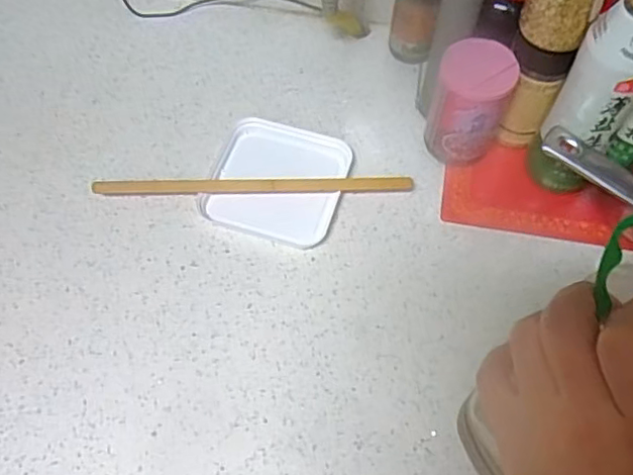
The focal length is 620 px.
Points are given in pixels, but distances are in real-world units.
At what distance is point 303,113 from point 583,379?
1.455 feet

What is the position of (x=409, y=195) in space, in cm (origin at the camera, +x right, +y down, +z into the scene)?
(8.9, -4.0, 59.5)

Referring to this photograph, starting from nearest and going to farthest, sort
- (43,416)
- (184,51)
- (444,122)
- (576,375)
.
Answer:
(576,375) → (43,416) → (444,122) → (184,51)

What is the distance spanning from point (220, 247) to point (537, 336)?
0.347 metres

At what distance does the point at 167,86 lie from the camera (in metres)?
0.656

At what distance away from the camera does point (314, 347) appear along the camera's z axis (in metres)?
0.520

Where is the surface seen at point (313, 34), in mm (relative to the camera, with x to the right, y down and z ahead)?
(-3, -226, 691)

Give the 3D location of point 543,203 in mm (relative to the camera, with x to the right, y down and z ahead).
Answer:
(225, -34, 616)

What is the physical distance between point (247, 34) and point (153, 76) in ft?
0.376

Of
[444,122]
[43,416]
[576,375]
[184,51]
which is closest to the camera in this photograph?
[576,375]

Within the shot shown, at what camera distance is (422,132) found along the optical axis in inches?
24.63

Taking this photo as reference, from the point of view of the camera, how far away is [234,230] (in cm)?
57.2

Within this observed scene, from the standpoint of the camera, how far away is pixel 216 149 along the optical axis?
2.018 ft

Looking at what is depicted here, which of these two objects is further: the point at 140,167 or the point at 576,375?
the point at 140,167

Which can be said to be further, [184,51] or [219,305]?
[184,51]

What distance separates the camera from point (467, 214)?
57.9 cm

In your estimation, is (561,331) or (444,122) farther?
(444,122)

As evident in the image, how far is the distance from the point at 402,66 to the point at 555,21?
0.681ft

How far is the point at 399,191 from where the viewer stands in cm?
57.5

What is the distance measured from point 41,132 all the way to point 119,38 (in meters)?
0.144

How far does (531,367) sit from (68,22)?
640 millimetres

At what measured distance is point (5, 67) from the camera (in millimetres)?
673

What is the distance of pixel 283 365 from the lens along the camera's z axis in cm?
51.2
